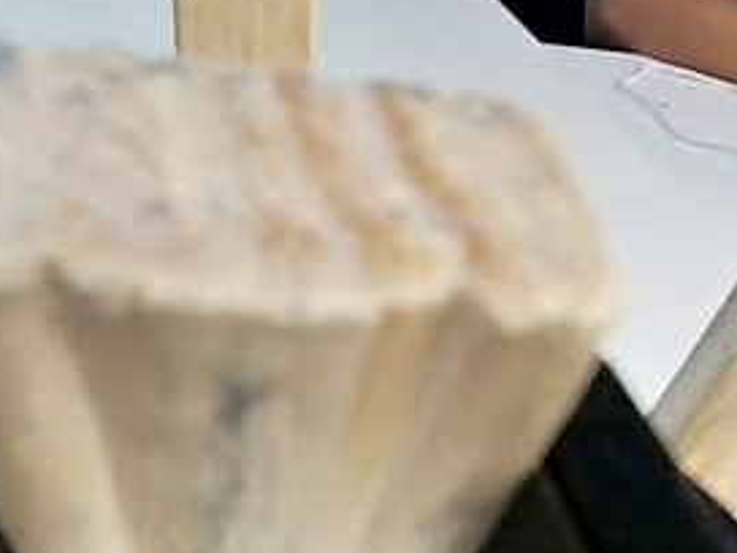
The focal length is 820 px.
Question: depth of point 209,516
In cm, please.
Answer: Around 6.2 cm.

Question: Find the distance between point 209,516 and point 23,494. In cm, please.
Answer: Approximately 1.5 cm.

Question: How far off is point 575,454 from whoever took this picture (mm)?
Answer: Roughly 66 mm.

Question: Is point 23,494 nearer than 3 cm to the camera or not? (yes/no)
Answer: No

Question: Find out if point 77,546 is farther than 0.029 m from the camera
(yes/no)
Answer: Yes

